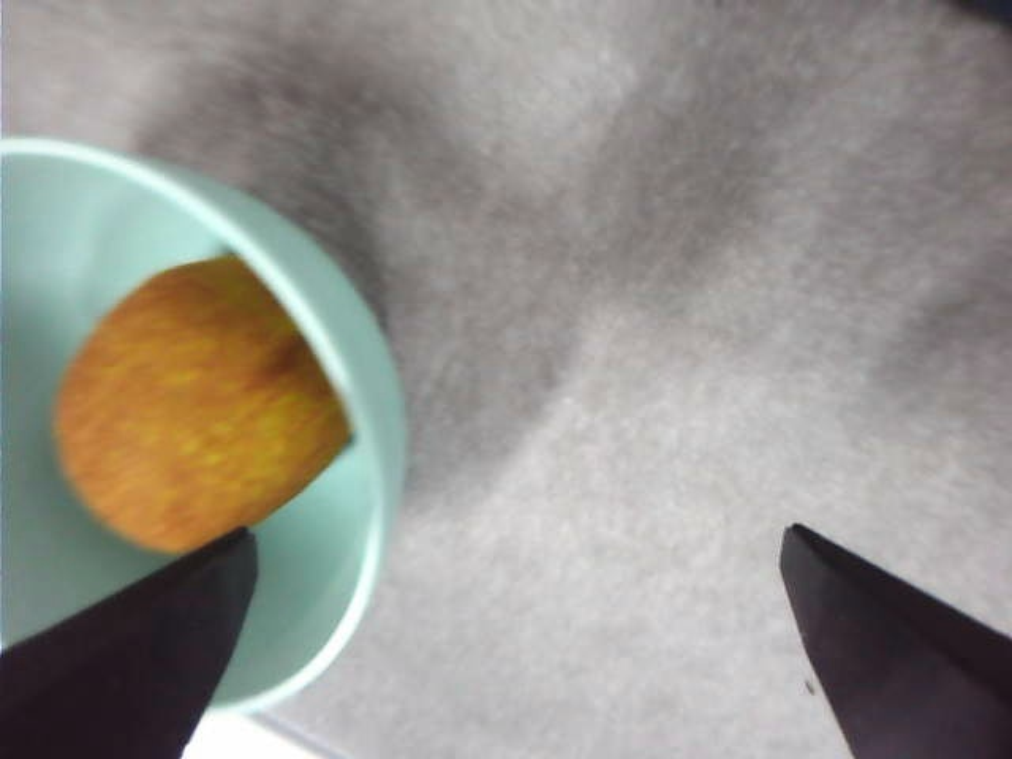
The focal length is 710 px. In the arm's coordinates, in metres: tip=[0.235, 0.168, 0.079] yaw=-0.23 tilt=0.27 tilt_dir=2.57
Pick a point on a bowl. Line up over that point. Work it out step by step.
Bowl: pixel (97, 220)
Going straight down, the gripper lands at: (579, 435)
Gap right in the image ≈ -0.117 m
Gap up in the image ≈ 0.050 m
Image right, in the arm's axes = (cos(yaw), sin(yaw)) = (cos(-0.23), sin(-0.23)) = (0.974, -0.228)
Image up, in the arm's axes = (-sin(yaw), cos(yaw)) = (0.228, 0.974)
Move = gap right × image right + gap up × image up = -0.117 × (0.974, -0.228) + 0.050 × (0.228, 0.974) = (-0.103, 0.075) m
Goal = tip + move = (0.235, 0.168) + (-0.103, 0.075) = (0.132, 0.243) m
Length of the move = √((-0.103)² + 0.075²) = 0.127 m
Lined up before the move (within 0.02 m)? 0.127 ≥ 0.02, so no
